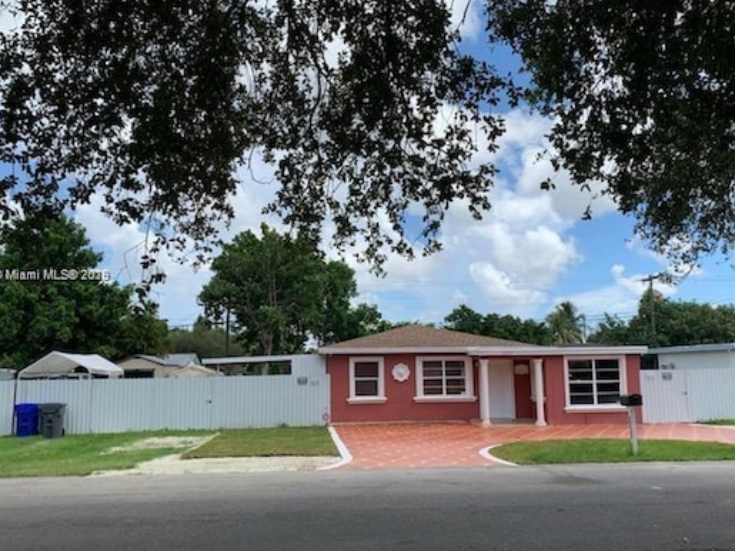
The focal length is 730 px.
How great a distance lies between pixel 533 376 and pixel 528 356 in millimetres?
1397

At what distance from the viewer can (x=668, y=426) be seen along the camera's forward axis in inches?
836

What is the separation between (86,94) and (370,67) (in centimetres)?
241

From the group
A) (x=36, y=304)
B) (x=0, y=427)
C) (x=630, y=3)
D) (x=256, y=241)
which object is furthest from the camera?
(x=256, y=241)

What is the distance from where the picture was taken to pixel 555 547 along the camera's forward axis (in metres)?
6.85

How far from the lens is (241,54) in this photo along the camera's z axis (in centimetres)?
672

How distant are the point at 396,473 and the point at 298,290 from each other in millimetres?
33750

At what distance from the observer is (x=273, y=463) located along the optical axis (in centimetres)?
1435

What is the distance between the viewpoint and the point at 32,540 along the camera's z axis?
296 inches

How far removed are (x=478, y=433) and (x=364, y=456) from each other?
18.5ft

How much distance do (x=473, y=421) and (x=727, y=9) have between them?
61.5 ft

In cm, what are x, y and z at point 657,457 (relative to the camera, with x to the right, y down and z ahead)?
(569, 357, 1418)

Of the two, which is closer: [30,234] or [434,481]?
[30,234]

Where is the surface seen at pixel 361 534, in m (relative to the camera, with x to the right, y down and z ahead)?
(-0.06, 2.67, 7.51)

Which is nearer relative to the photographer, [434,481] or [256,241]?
[434,481]

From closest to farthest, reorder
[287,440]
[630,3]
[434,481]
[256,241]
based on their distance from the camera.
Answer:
1. [630,3]
2. [434,481]
3. [287,440]
4. [256,241]

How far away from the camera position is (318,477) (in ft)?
40.2

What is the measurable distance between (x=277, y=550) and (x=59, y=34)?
15.9 feet

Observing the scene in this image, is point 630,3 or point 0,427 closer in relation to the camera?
point 630,3

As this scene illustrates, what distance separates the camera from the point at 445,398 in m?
23.6

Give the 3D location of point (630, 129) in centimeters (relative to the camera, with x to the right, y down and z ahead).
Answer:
(223, -124, 613)

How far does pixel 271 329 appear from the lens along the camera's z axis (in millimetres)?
45087

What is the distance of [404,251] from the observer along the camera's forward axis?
7.42 meters
